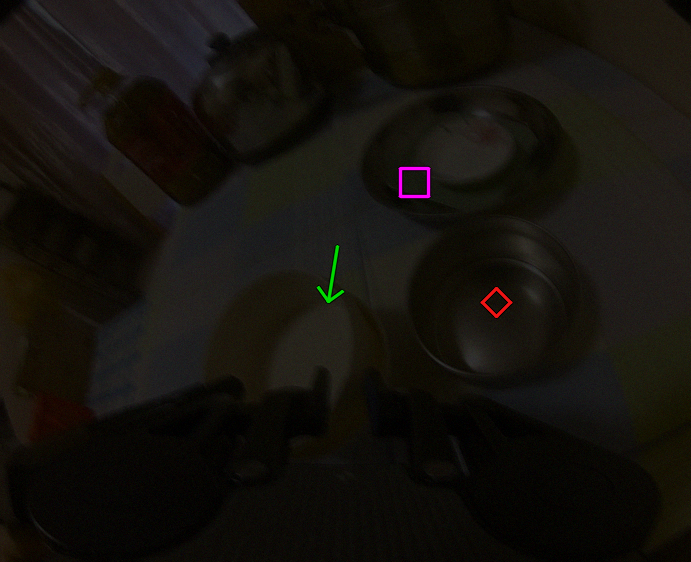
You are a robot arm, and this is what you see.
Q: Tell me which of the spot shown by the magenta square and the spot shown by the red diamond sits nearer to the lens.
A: spot shown by the red diamond
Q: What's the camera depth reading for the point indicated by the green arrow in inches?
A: 7.6
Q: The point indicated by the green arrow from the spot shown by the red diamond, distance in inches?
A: 5.1
